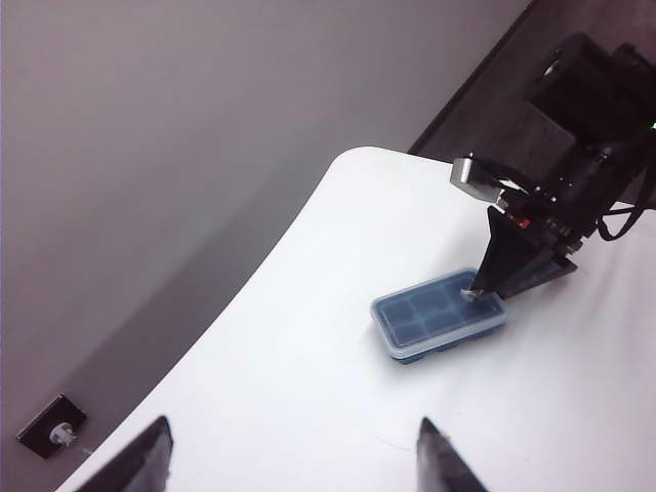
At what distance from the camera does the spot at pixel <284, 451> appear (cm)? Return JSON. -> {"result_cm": 38.9}
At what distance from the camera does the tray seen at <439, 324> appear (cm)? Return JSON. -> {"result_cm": 42.7}
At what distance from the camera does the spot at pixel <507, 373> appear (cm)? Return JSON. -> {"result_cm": 41.5}
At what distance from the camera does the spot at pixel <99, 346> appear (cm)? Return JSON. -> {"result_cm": 80.5}
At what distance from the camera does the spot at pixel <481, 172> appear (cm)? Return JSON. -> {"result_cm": 44.1}
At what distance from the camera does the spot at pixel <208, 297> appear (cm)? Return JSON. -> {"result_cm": 100.7}
